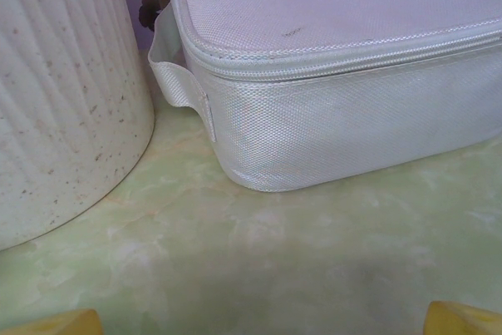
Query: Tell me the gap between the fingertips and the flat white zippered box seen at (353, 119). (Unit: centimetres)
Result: 12.6 centimetres from the fingertips.
